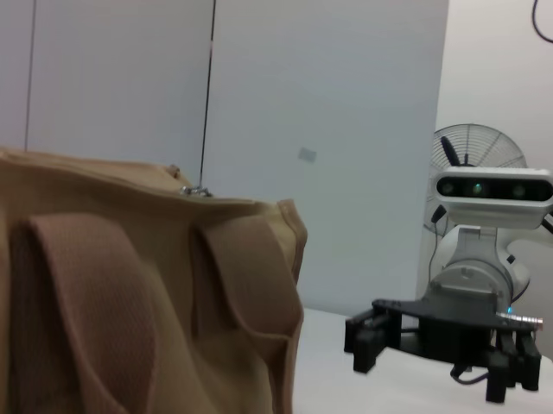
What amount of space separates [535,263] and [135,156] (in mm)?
2227

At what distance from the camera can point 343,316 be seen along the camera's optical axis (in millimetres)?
879

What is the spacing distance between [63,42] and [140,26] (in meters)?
0.16

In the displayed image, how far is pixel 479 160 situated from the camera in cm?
277.3

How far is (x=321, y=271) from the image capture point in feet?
2.97

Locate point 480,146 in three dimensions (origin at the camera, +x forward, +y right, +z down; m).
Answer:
(2.767, 1.095, -0.330)

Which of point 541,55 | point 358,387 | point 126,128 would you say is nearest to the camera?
point 358,387

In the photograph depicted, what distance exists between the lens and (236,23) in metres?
0.94

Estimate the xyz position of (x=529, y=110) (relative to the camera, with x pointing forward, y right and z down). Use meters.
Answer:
(2.657, 1.291, -0.494)

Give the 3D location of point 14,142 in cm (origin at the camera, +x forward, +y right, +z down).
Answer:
(58.0, -28.0, -7.3)

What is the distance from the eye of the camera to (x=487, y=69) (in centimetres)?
270.7

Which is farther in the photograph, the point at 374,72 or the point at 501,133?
the point at 501,133

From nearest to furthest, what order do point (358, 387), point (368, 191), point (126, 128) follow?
point (358, 387)
point (126, 128)
point (368, 191)

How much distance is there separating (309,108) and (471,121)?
210.0 centimetres

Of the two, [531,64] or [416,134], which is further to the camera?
[531,64]

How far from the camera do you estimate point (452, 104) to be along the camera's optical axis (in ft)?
9.09

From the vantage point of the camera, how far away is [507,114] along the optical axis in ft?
8.81

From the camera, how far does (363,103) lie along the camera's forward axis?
871mm

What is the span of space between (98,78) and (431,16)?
1.679ft

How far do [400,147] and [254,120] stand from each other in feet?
0.86

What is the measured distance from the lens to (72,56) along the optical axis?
0.65 metres

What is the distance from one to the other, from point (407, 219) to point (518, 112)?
2149 mm
